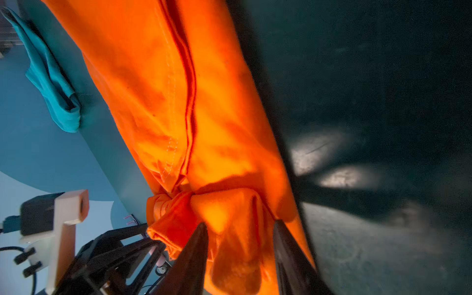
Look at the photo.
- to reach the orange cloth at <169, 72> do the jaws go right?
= no
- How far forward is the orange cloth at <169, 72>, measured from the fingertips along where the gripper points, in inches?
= 1.6
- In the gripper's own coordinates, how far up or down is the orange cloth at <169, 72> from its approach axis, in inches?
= up 3.0
